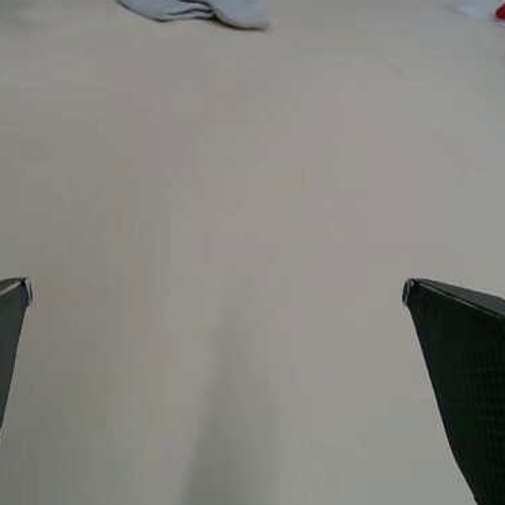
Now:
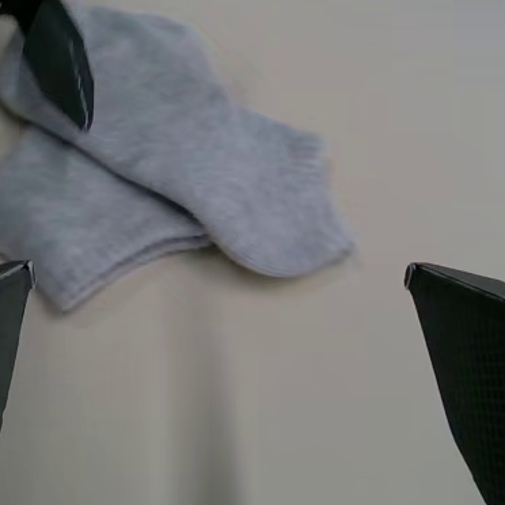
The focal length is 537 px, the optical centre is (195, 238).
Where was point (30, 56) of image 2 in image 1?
moved
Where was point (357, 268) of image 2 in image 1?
hidden
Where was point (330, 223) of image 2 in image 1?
hidden
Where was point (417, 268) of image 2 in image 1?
on the gripper
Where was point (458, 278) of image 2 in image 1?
on the gripper
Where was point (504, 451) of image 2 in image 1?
on the gripper
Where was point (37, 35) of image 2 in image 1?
moved
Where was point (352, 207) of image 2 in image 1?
hidden
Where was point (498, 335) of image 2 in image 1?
on the gripper
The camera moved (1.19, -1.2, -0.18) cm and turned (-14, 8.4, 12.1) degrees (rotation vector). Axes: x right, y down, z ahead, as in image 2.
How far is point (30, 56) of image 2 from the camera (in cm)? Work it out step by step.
Match in image 1: it moved, so can't triangulate
Depth ≈ 23.3 cm
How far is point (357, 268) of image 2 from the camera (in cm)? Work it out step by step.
Match in image 1: hidden, so can't triangulate
Depth ≈ 20.3 cm
